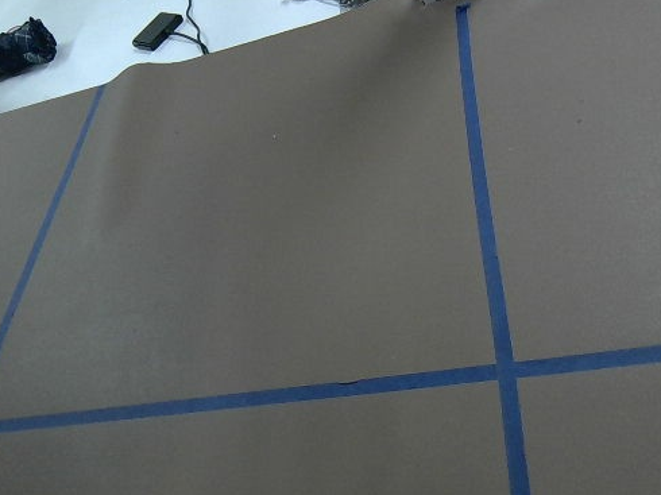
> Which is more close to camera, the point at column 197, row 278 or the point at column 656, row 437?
The point at column 656, row 437
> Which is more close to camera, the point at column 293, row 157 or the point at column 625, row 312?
The point at column 625, row 312
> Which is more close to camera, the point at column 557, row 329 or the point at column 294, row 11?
The point at column 557, row 329
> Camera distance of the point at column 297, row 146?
Approx. 53.2 centimetres
